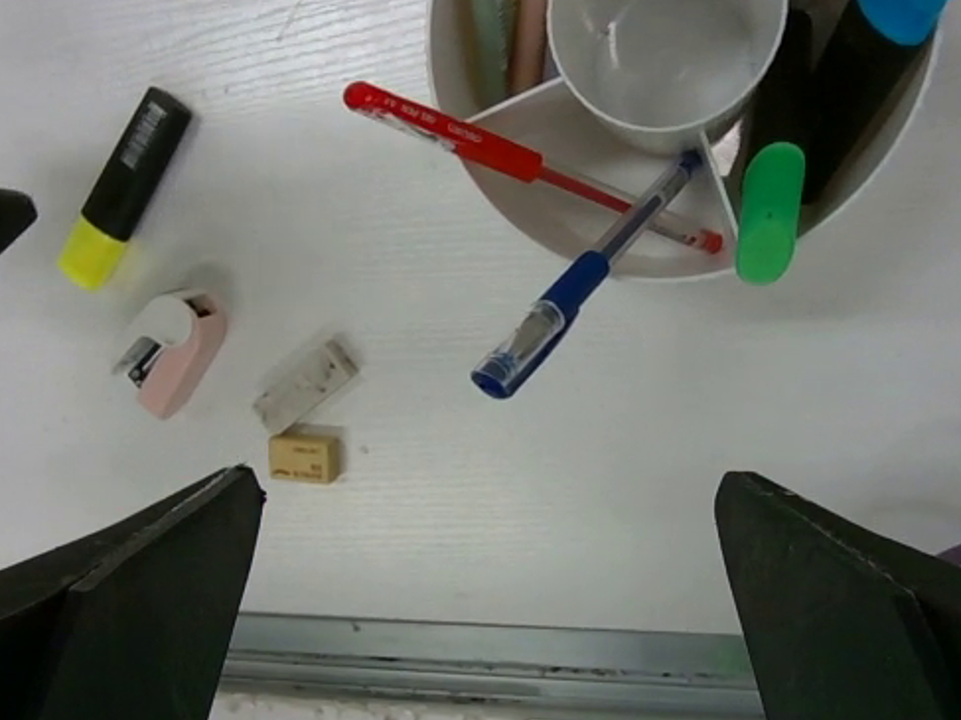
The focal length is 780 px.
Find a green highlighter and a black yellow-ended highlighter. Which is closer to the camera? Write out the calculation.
Green highlighter: pixel (780, 109), depth ≈ 23.5 cm
Black yellow-ended highlighter: pixel (123, 192), depth ≈ 37.2 cm
Compare the depths: 23.5 < 37.2
Closer: green highlighter
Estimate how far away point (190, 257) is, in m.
0.386
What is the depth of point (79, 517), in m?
0.440
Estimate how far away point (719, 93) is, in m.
0.289
